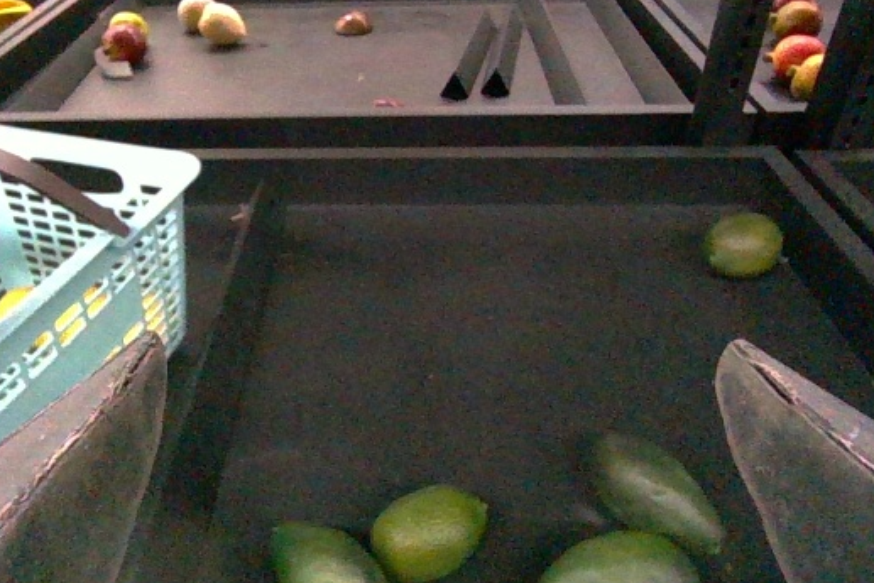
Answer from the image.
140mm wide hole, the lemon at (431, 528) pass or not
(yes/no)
yes

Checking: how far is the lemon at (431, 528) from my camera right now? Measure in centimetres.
~44.5cm

